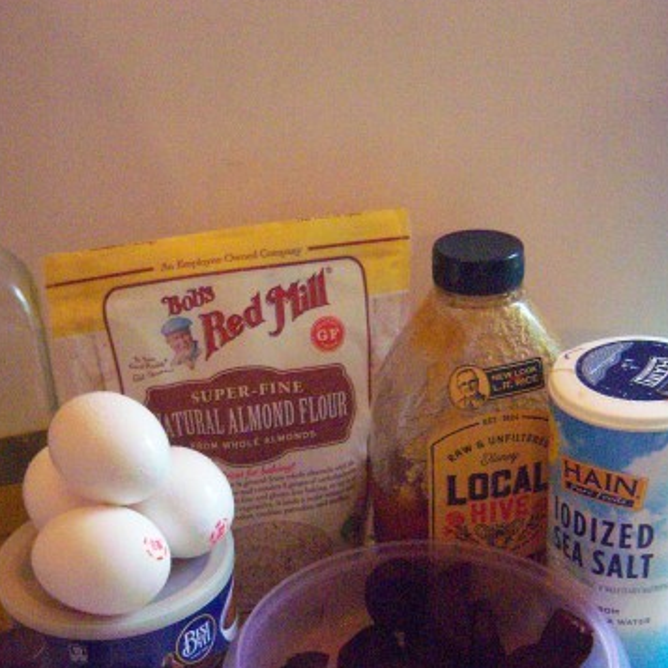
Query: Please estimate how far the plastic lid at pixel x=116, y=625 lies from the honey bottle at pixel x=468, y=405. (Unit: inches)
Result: 7.9 inches
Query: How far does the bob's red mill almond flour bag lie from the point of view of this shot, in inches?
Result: 35.3 inches
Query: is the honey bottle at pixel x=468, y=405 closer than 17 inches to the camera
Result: No
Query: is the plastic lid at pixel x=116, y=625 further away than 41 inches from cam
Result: No
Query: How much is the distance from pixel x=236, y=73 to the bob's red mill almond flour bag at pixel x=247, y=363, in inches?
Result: 5.6 inches
